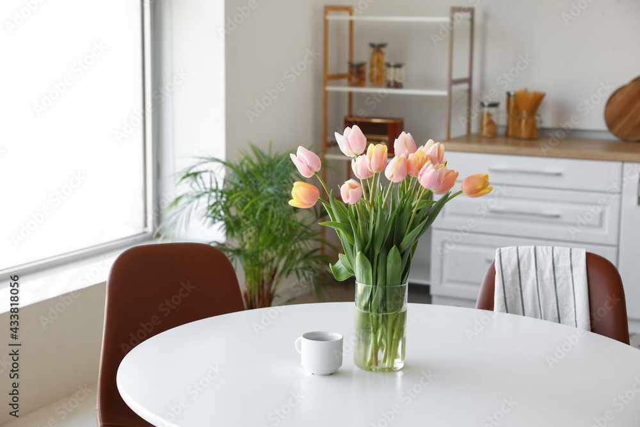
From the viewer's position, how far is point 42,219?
8.71 feet

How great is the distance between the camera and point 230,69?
3.15 meters

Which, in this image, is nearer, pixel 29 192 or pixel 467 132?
pixel 29 192

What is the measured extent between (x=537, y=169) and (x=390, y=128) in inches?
32.5

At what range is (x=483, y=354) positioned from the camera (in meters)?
1.41

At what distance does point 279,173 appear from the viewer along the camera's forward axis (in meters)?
2.81

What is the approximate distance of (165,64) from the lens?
315cm

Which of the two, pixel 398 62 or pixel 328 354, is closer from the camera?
pixel 328 354

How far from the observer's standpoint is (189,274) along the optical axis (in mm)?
1825

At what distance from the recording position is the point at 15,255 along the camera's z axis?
8.38ft

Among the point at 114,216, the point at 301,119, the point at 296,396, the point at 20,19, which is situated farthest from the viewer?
the point at 301,119

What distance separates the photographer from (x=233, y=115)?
321 cm

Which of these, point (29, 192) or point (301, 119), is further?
point (301, 119)

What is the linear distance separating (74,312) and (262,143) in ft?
4.24

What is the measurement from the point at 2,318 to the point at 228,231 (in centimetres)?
89

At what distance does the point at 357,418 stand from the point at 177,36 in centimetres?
240

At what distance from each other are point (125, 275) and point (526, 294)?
1.06 m

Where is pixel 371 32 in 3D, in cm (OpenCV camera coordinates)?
(30, -105, 406)

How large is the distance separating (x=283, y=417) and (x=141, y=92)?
7.39 feet

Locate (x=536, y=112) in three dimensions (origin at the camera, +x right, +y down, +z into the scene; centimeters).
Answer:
(114, -53, 369)

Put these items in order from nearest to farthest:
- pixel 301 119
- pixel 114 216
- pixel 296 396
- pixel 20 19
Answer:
1. pixel 296 396
2. pixel 20 19
3. pixel 114 216
4. pixel 301 119

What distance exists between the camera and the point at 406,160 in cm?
123

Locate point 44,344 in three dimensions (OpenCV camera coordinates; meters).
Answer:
(-0.96, 0.46, 2.44)
